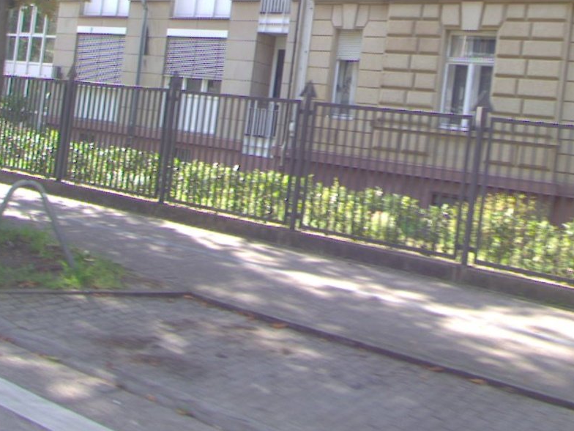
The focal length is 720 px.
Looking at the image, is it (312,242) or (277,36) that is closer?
(312,242)

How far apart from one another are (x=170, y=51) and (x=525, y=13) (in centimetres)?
976

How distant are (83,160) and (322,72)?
6.31 meters

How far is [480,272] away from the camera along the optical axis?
27.5 feet

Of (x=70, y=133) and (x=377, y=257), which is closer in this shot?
(x=377, y=257)

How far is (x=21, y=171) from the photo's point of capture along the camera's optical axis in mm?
16150

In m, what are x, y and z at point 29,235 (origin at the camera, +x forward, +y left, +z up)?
(8.05, 2.77, -0.20)

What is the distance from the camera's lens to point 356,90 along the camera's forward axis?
54.4 feet

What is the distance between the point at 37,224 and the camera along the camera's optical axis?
9.66m

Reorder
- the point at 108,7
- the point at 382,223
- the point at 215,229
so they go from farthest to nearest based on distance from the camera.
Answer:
the point at 108,7 > the point at 215,229 > the point at 382,223

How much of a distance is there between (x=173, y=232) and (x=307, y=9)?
28.7 ft

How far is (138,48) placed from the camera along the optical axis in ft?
66.2

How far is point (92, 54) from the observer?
21375mm

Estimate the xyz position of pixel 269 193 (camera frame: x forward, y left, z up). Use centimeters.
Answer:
(1094, 25, 32)

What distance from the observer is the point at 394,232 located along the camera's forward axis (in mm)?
9667

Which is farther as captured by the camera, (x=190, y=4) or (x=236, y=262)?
(x=190, y=4)

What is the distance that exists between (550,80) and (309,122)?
6.04 m

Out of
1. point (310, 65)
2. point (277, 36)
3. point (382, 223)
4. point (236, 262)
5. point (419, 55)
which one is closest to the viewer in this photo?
point (236, 262)

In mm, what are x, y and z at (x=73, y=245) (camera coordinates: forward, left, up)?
(8003, 2290, -302)

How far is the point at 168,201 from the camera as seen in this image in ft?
37.6

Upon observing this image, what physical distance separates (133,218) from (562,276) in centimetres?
622

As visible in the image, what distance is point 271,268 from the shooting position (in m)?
8.33

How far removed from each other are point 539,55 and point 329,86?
4.98 meters
